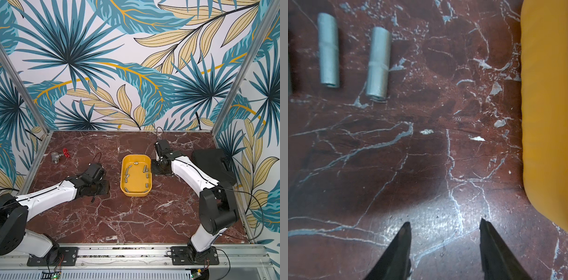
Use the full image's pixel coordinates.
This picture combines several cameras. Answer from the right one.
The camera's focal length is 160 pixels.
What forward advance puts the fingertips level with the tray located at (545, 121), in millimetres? about 48 mm
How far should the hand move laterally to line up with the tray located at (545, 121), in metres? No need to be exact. right by 0.07 m
